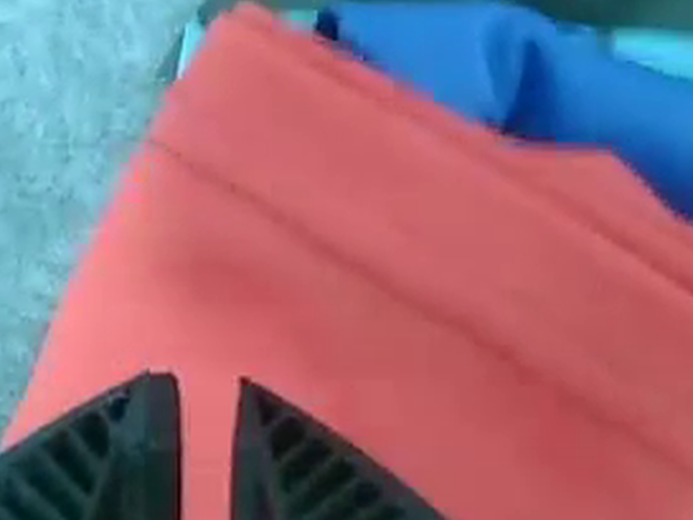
Operator: Please report the distance between the lens and the point at (524, 475). (Unit: inches) Number only.
Robot: 6.0
Operator: Can you tell if the point at (607, 82) is more than 8 inches away from the camera? Yes or no?
Robot: No.
Operator: Pick the nearer of the point at (148, 414) and the point at (138, 90).
Robot: point at (148, 414)
